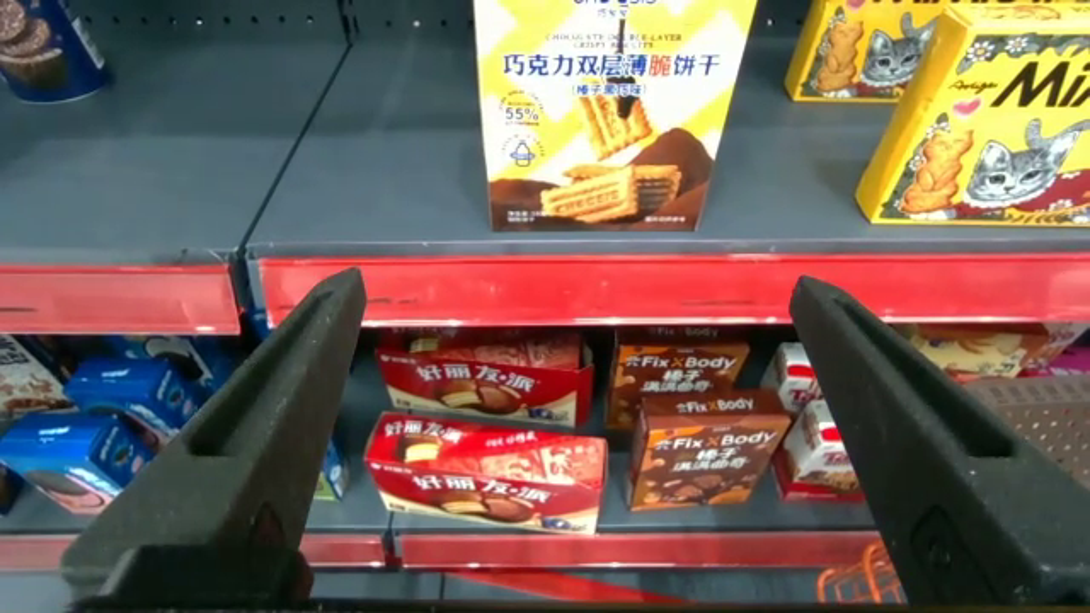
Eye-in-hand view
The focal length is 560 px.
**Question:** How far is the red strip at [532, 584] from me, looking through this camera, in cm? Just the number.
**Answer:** 60.9

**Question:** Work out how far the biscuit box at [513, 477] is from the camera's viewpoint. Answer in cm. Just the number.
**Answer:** 50.6

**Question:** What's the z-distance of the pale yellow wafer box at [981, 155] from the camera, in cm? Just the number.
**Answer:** 27.8

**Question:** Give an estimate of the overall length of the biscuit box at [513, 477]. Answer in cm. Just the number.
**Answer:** 22.3

